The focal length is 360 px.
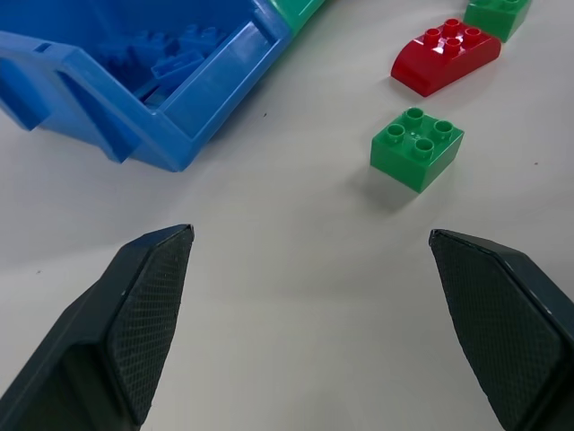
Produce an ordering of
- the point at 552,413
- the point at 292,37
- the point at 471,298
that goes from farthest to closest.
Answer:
the point at 292,37, the point at 471,298, the point at 552,413

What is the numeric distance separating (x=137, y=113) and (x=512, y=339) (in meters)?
0.170

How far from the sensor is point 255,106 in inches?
9.30

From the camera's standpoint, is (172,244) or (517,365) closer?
(517,365)

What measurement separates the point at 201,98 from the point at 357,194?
0.096 meters

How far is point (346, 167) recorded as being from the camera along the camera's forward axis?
0.195 meters

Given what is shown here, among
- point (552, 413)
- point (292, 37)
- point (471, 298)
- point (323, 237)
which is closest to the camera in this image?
point (552, 413)

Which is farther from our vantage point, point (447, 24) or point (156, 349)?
point (447, 24)

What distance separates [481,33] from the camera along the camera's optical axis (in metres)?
0.213

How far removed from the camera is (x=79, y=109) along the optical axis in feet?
0.575

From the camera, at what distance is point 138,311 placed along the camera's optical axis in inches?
2.60

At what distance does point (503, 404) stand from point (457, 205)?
0.118m

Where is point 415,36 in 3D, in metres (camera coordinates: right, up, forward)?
(0.095, 0.132, 0.256)

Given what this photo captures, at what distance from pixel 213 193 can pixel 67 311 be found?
0.456 feet

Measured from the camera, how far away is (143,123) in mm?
172

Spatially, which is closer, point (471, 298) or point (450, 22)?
point (471, 298)

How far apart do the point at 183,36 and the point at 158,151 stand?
0.099m

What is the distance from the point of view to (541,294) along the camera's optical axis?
64 millimetres

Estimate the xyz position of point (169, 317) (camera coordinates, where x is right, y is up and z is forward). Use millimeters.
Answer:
(-27, -24, 83)

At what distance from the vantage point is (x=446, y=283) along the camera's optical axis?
3.73 inches

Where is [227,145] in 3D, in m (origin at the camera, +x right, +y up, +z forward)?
(-0.036, 0.044, 0.218)

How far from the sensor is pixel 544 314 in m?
0.061

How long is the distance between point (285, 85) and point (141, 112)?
0.109m
